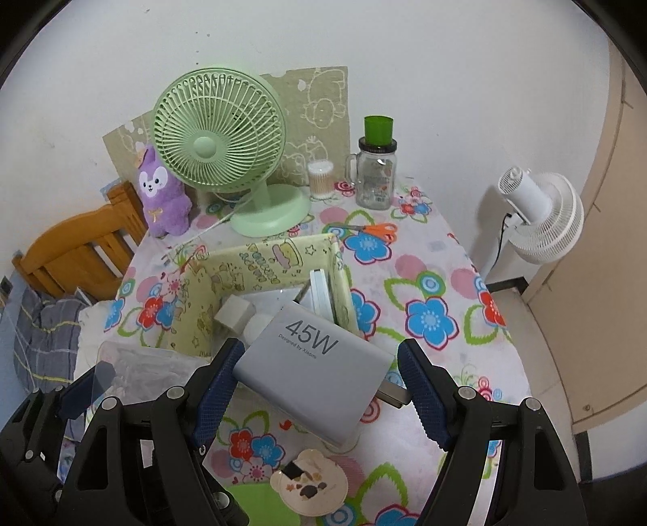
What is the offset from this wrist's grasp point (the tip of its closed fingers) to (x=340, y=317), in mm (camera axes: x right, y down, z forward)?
(19, 7, 137)

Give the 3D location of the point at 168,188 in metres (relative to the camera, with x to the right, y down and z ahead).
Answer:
(-0.328, -0.190, 0.435)

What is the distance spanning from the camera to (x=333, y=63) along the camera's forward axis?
364mm

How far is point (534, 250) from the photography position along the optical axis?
0.483 m

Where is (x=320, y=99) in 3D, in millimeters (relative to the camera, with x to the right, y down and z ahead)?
(-2, -374, 427)

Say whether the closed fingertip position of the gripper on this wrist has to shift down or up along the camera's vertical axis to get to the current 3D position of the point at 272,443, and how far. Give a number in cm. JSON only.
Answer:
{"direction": "down", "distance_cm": 15.6}

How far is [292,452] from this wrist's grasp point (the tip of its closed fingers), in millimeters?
194

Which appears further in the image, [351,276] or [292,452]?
[351,276]

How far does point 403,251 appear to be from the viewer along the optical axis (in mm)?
411

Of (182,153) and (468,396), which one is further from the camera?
(182,153)

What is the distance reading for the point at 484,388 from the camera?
9.81 inches

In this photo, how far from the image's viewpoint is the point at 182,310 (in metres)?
0.256

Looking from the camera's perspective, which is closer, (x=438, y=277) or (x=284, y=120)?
(x=284, y=120)

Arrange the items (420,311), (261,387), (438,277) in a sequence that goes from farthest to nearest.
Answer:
1. (438,277)
2. (420,311)
3. (261,387)

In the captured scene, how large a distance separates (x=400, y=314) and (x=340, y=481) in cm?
23.1

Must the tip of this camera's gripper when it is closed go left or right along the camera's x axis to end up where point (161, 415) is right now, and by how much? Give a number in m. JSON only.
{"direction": "left", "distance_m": 0.052}

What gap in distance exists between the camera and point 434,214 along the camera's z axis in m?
0.474

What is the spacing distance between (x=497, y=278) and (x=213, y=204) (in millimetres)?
1324

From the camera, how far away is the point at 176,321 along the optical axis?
0.240 meters

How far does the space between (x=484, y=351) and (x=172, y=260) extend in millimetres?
576

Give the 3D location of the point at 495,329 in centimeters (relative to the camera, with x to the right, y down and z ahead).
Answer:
(25.8, 7.8, 29.9)

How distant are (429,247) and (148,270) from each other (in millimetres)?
568

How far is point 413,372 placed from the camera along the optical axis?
0.306ft

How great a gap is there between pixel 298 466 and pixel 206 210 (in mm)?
570

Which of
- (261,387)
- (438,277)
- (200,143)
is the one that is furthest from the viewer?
(438,277)

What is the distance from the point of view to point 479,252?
86.2cm

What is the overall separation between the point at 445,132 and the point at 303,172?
15.01 inches
